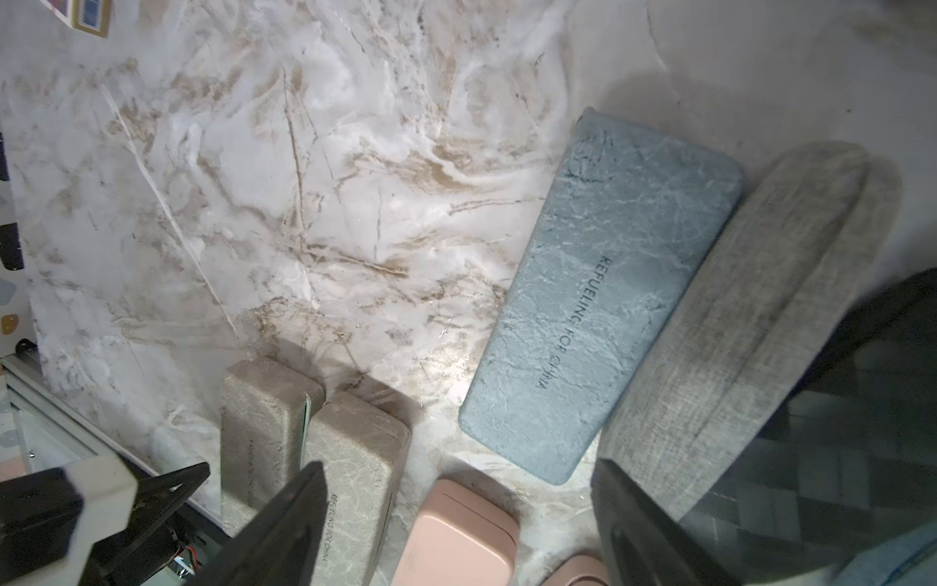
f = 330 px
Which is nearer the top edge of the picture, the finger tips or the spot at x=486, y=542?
The finger tips are nearer the top of the picture than the spot at x=486, y=542.
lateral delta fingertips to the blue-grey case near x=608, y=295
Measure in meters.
My estimate is 0.062 meters right.
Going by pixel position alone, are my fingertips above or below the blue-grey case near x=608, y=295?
The fingertips appear below the blue-grey case near x=608, y=295 in the photo.
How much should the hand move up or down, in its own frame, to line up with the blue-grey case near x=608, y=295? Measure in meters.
It's 0.024 meters up in the gripper's frame.
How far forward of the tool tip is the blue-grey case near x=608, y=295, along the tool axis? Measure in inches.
Around 2.5 inches forward.
